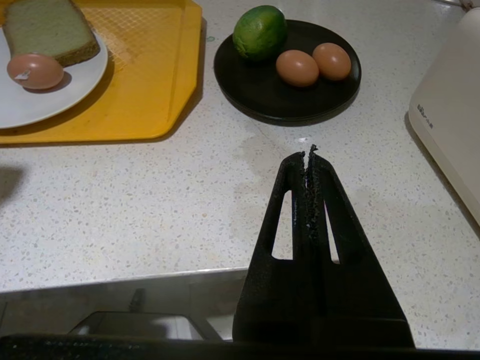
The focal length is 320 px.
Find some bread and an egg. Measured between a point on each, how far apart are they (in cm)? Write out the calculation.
Bread: at (46, 28), depth ≈ 43.3 cm
Egg: at (298, 70), depth ≈ 41.1 cm
Difference in the image plane ≈ 34.6 cm
Depth difference = 43.3 - 41.1 = 2.2 cm
Straight-line distance = √(difference in the image plane² + depth difference²) = √(34.6² + 2.2²) = 34.7 cm
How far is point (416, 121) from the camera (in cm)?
38.5
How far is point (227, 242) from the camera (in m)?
0.333
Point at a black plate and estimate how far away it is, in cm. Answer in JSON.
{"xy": [280, 104], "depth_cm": 42.1}
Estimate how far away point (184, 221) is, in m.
0.341
